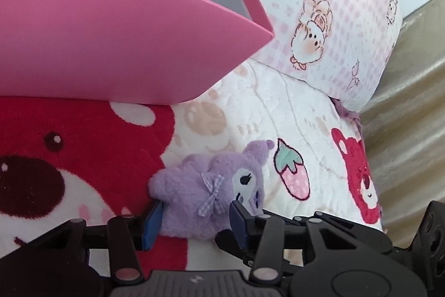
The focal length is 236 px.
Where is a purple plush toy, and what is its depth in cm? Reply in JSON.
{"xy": [208, 196], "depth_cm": 15.3}
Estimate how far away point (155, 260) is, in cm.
14.5
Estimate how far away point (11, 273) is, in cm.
4.8
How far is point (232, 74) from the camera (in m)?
0.26
